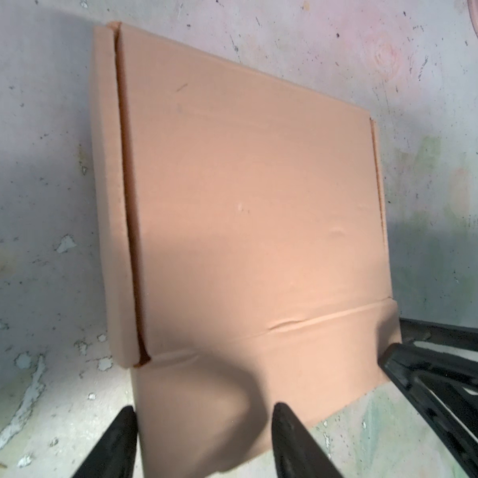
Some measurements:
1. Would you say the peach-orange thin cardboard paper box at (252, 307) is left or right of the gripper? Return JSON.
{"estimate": "right"}
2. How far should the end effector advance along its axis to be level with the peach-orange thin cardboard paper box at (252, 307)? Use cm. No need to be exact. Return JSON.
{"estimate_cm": 2}
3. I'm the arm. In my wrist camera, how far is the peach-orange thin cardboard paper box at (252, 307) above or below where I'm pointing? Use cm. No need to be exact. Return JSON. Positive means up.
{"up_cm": 3}
